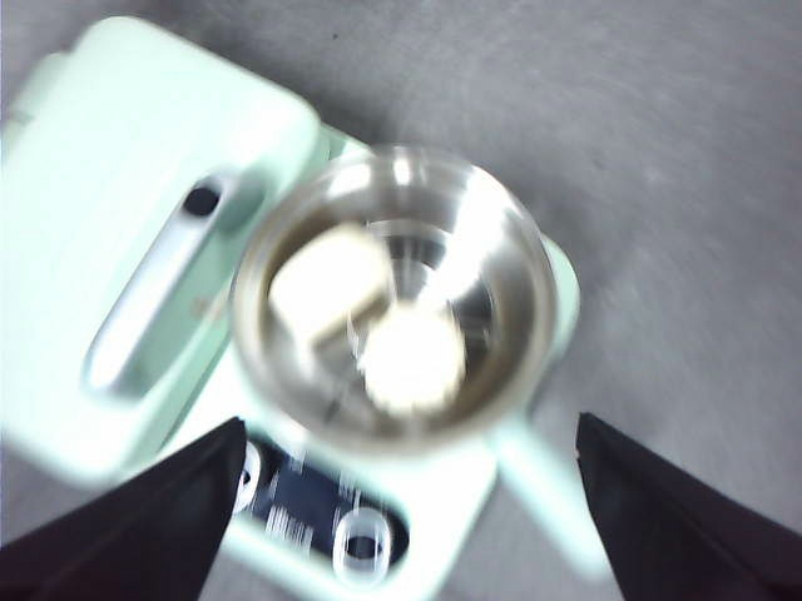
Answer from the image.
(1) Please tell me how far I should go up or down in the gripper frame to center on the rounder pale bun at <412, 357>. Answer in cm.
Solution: down: 5.9cm
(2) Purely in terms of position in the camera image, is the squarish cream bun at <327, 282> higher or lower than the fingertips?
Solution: higher
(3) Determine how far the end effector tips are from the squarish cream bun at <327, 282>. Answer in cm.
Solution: 16.7cm
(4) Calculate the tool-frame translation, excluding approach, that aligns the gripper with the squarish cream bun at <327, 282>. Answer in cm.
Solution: left: 4.2cm and down: 2.2cm
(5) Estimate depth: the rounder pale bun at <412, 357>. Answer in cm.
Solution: 28.6cm
